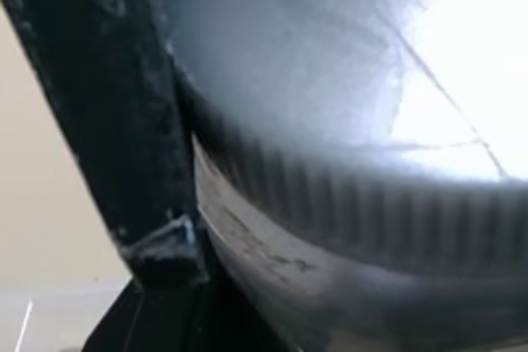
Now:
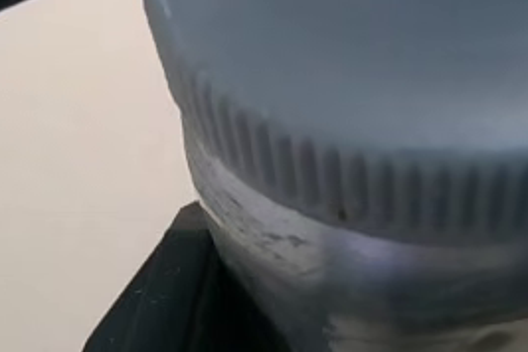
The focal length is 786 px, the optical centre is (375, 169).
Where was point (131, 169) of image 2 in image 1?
out of view
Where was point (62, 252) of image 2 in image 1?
out of view
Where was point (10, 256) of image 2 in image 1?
out of view
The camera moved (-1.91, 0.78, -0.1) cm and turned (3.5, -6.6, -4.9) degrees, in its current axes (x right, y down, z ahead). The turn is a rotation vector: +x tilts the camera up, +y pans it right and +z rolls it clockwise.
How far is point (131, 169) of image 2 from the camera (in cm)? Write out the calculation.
Same point in image 1: out of view, so can't triangulate
Depth ≈ 35.6 cm
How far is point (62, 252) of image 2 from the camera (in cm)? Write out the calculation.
Same point in image 1: out of view, so can't triangulate
Depth ≈ 31.8 cm
